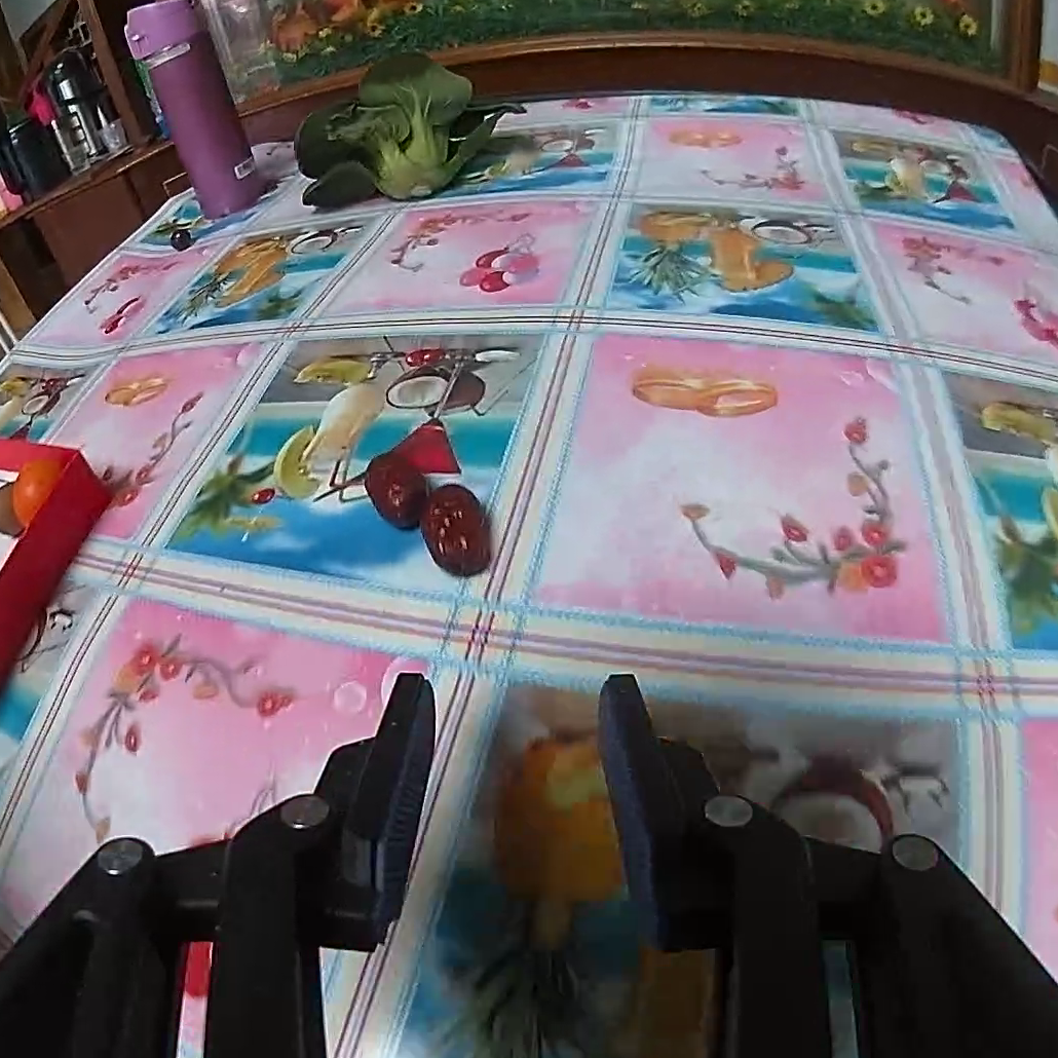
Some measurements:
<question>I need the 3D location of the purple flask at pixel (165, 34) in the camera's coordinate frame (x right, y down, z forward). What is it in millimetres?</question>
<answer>(-283, -398, 335)</answer>
